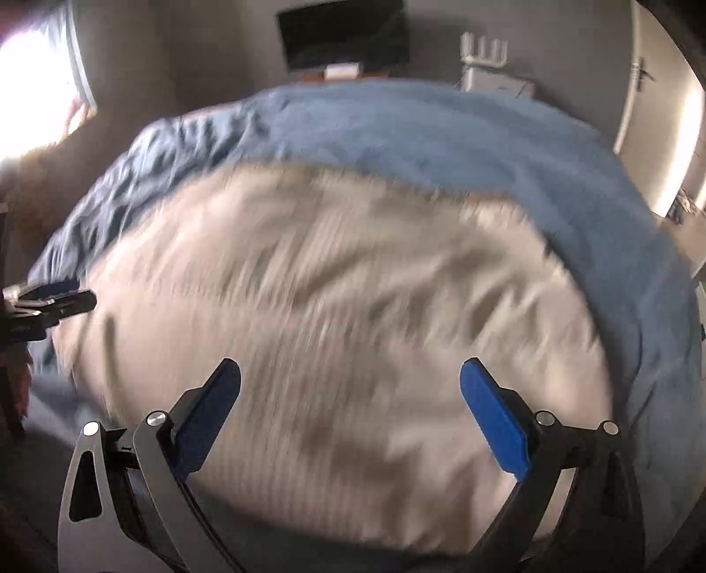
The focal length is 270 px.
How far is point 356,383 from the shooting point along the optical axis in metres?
0.12

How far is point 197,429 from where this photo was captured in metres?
0.07

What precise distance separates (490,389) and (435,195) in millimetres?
203

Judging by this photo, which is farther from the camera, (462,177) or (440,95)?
(440,95)

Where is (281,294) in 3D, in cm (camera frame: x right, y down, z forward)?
(-3.8, 0.3, 14.4)

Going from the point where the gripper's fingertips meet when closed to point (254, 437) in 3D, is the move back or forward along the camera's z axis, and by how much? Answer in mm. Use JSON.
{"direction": "back", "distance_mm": 22}

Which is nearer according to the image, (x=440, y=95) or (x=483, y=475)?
(x=483, y=475)

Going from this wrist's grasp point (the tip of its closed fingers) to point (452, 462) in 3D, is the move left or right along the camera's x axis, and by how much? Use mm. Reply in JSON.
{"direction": "right", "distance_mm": 45}

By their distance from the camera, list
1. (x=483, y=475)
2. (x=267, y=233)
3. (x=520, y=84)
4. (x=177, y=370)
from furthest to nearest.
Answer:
(x=520, y=84) → (x=267, y=233) → (x=177, y=370) → (x=483, y=475)

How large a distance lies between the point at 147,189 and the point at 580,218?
774mm

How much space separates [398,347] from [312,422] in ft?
0.18

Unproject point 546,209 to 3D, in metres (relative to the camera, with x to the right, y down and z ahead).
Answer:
(0.239, -0.098, 0.264)

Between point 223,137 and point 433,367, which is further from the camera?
point 223,137

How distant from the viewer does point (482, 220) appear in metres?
0.22

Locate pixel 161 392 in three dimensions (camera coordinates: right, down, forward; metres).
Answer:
(-0.106, 0.058, 0.115)

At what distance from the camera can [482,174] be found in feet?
1.08

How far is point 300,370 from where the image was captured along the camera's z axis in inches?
4.87

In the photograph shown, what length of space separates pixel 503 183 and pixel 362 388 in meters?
0.33

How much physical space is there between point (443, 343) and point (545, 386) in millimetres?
66

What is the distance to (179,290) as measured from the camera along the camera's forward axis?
0.498 ft

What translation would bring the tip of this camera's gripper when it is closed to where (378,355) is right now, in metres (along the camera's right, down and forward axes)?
(0.012, -0.004, 0.001)

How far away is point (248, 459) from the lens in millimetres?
102

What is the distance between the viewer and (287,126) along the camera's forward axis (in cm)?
50.0

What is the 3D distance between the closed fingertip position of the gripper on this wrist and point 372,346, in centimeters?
1.2

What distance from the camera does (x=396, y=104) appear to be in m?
0.46

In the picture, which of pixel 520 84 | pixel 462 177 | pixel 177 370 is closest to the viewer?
pixel 177 370

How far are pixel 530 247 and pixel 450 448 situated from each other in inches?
6.96
